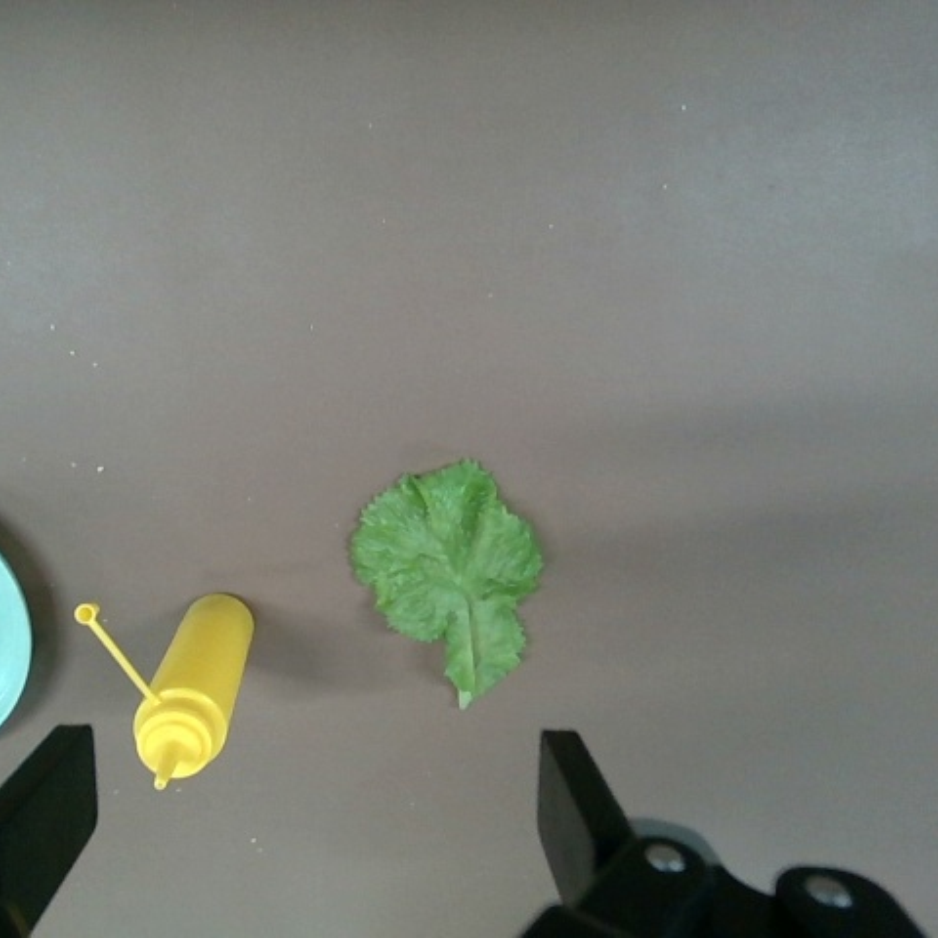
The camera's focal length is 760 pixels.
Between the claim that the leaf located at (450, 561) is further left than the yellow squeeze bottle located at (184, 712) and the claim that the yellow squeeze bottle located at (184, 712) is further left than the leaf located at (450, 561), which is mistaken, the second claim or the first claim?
the first claim
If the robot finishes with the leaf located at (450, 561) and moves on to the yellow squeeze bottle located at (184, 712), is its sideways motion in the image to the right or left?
left
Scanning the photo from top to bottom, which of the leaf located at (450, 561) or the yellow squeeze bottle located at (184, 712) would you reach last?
the yellow squeeze bottle
